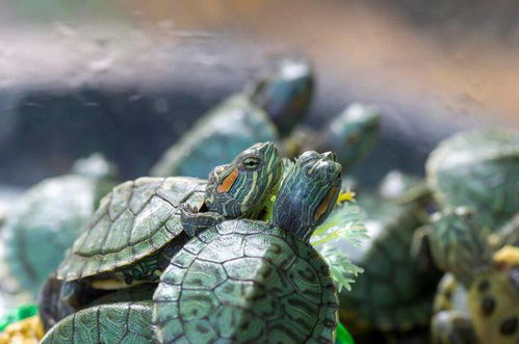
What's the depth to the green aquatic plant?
29.2 cm.
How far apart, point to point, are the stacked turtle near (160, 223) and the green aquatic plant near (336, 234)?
5.7 cm.
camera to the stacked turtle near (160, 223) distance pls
26.7 cm.
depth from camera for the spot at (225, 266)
24.6 cm.
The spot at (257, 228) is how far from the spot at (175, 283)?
2.8 cm.
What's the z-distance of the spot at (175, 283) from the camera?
24.3 cm.
